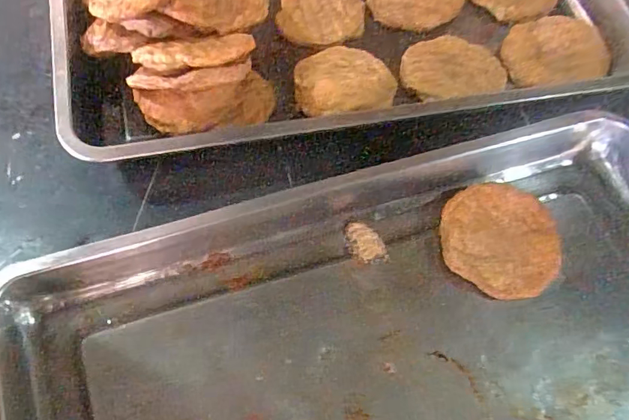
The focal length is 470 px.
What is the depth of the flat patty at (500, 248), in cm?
42.0
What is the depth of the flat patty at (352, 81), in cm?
47.0
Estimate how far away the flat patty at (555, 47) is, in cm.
49.8
